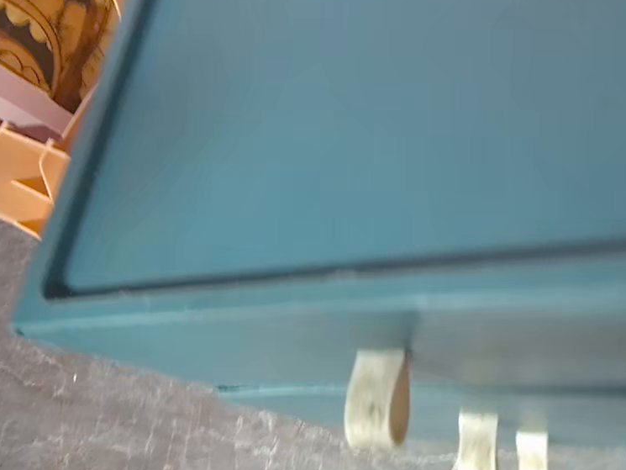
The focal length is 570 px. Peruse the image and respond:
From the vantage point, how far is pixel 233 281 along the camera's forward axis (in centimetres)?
12.8

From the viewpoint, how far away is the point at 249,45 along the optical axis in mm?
160

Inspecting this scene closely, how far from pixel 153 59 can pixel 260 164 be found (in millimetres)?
67

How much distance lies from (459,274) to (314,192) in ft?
0.132

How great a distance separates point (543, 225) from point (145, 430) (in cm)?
40.3

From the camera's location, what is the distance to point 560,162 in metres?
0.095

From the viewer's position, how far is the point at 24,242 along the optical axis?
0.629 meters

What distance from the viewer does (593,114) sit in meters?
0.095

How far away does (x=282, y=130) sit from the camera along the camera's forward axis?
139 millimetres

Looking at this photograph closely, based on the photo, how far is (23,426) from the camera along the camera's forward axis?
1.694 ft

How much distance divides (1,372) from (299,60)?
51.7 centimetres

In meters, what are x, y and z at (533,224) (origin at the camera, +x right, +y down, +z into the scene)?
(0.039, -0.002, 0.094)

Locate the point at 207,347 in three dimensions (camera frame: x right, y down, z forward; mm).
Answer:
(-25, 27, 152)

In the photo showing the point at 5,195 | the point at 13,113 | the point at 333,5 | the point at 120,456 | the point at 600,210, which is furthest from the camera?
the point at 5,195

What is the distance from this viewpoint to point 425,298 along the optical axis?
0.329 feet

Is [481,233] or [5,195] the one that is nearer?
[481,233]

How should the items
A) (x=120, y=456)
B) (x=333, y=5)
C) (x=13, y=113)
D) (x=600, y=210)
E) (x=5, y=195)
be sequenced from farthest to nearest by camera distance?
1. (x=5, y=195)
2. (x=13, y=113)
3. (x=120, y=456)
4. (x=333, y=5)
5. (x=600, y=210)

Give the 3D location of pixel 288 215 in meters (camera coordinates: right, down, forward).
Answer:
(-0.004, -0.004, 0.127)

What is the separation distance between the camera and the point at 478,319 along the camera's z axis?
0.332 ft

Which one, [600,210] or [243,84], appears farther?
[243,84]

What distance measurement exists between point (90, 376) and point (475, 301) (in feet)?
1.503

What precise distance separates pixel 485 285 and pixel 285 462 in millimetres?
300

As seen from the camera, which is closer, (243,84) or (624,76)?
(624,76)
